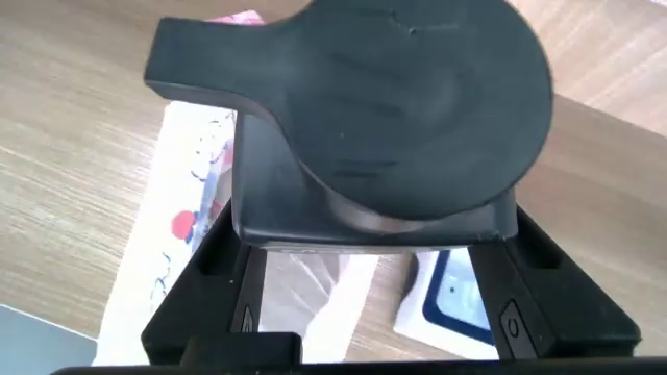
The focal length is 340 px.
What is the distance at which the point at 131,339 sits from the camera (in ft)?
0.870

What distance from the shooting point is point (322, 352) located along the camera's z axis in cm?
29.6

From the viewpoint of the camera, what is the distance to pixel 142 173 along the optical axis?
319 millimetres

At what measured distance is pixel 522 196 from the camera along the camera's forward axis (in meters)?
0.385

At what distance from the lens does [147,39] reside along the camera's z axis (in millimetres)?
358
